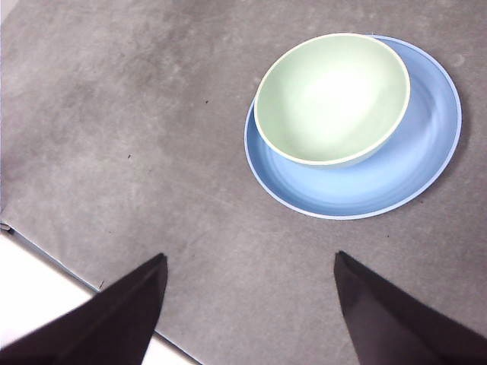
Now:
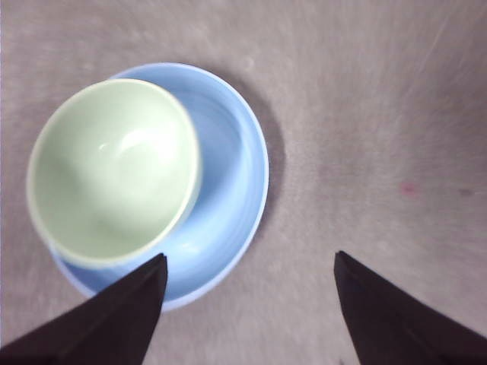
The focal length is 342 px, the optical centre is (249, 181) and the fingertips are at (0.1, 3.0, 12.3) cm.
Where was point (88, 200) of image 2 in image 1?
[284, 123]
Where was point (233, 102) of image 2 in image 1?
[437, 83]
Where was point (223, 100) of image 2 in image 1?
[427, 80]
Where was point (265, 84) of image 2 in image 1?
[469, 80]
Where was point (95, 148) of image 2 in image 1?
[300, 86]
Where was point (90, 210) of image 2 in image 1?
[283, 130]
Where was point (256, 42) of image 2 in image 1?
[472, 45]
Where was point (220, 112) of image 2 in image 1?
[418, 90]
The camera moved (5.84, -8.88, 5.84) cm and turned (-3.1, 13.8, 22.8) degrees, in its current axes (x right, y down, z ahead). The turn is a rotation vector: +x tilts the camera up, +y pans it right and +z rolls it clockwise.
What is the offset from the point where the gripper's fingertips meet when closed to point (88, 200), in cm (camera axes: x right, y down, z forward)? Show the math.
Same point in image 1: (284, 123)
Lens distortion: small
With the camera's turn undone = (284, 123) rotated by (3.1, -13.8, -22.8) degrees = (174, 111)
Parallax in y = 111 - 200 = -89 px
Pixels from centre = 111 - 181 = -70 px
Depth = (focal length * move down - pixels from centre * move ahead) / parallax = (342 * (-8.88) - (-70) * 5.84) / (-89) = (-3036.96 - (-408.8)) / (-89) = -2628.16 / (-89) = 29.5 cm
Right of the camera = (x - centre x) * depth / focal length = (88 - 249) * 29.5 / 342 = -13.9 cm
Down from the camera = (y - centre y) * depth / focal length = (200 - 181) * 29.5 / 342 = 1.6 cm
Offset = (right, down, depth) - fingertips = (-13.9, 1.6, 29.5) - (0.1, 3.0, 12.3) = (-14.0, -1.4, 17.2) cm
Between the fingers? no
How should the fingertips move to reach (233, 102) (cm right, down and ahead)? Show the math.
Same point in image 1: (437, 83)
Lens distortion: small
With the camera's turn undone = (437, 83) rotated by (3.1, -13.8, -22.8) degrees = (294, 26)
Parallax in y = 26 - 102 = -76 px
Pixels from centre = 26 - 181 = -155 px
Depth = (focal length * move down - pixels from centre * move ahead) / parallax = (342 * (-8.88) - (-155) * 5.84) / (-76) = (-3036.96 - (-905.2)) / (-76) = -2131.76 / (-76) = 28.0 cm
Right of the camera = (x - centre x) * depth / focal length = (233 - 249) * 28.0 / 342 = -1.3 cm
Down from the camera = (y - centre y) * depth / focal length = (102 - 181) * 28.0 / 342 = -6.5 cm
Offset = (right, down, depth) - fingertips = (-1.3, -6.5, 28.0) - (0.1, 3.0, 12.3) = (-1.4, -9.5, 15.7) cm
Between the fingers? no
